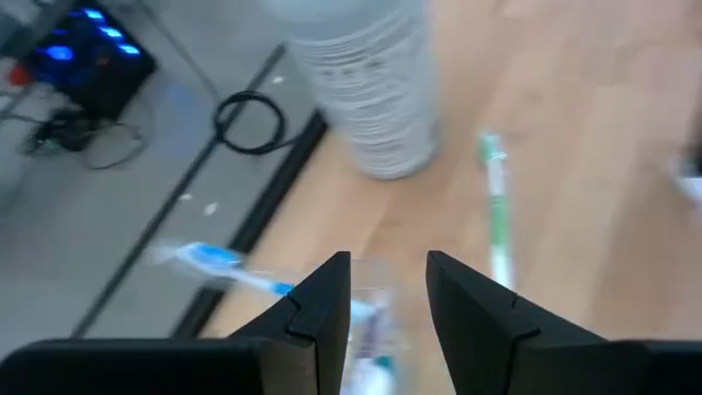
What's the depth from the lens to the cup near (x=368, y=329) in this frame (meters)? 0.31
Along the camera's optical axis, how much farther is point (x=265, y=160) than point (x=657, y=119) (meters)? 1.25
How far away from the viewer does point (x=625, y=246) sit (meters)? 0.28
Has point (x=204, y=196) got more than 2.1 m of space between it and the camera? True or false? false
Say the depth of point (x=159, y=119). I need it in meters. 1.89
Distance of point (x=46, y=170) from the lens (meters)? 2.00
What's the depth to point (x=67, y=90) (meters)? 1.79
